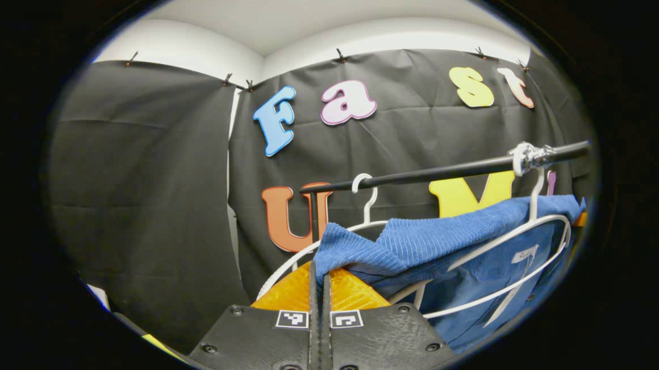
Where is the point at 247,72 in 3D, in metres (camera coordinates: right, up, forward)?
(-0.729, 1.162, 1.226)

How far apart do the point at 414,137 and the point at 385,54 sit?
476mm

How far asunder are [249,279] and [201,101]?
927mm

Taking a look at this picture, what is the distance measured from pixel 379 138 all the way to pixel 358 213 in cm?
27.9

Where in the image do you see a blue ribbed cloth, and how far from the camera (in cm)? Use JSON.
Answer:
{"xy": [436, 239], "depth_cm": 11.3}

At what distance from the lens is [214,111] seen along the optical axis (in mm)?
624

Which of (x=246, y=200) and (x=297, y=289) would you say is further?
(x=246, y=200)

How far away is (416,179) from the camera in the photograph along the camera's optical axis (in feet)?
0.665

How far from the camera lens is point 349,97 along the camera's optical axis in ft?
1.951

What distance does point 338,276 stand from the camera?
108 mm

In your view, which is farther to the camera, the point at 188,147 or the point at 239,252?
the point at 239,252

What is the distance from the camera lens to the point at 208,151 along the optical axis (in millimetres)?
598

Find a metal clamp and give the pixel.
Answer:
[529,156]

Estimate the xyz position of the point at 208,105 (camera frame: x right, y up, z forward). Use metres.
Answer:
(-0.532, 0.403, 0.598)

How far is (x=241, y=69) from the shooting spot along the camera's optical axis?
116.1 cm

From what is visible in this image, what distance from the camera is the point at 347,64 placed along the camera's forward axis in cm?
61.5

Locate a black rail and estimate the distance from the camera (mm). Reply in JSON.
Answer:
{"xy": [441, 172], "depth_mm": 174}

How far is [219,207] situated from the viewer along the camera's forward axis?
1.992 feet

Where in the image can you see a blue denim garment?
[487, 281]

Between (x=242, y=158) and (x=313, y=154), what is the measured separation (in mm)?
307

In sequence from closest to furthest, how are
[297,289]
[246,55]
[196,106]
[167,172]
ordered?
[297,289]
[167,172]
[196,106]
[246,55]
